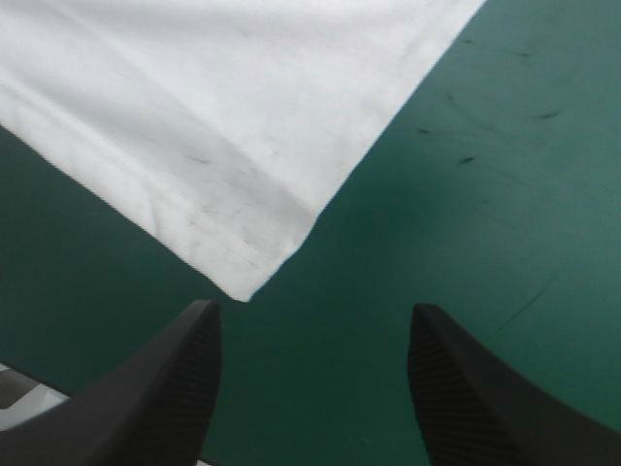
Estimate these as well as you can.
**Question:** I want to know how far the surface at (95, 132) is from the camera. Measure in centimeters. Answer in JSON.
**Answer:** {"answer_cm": 18.8}

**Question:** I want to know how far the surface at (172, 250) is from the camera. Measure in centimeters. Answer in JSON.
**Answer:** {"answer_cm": 20.1}

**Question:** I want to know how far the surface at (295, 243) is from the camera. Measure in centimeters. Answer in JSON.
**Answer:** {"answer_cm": 19.4}

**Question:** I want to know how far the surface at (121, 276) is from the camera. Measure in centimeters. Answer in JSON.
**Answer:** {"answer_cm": 20.7}

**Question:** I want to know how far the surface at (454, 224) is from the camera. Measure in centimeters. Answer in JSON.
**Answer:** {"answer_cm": 18.5}

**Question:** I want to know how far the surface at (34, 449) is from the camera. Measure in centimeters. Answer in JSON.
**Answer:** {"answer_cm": 6.1}

